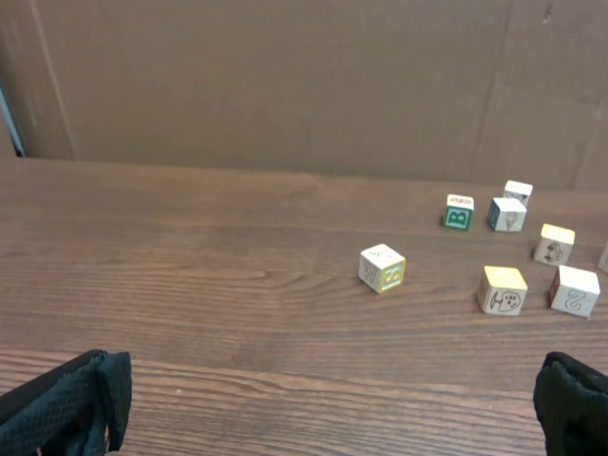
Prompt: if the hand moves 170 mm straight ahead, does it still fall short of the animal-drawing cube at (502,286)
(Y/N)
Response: Y

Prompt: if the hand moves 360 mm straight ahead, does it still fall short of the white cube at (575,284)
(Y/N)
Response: N

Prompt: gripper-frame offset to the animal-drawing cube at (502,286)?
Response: right: 157 mm, down: 125 mm, forward: 220 mm

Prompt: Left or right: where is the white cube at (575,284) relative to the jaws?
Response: right

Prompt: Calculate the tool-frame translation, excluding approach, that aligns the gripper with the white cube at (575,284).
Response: right: 223 mm, down: 126 mm

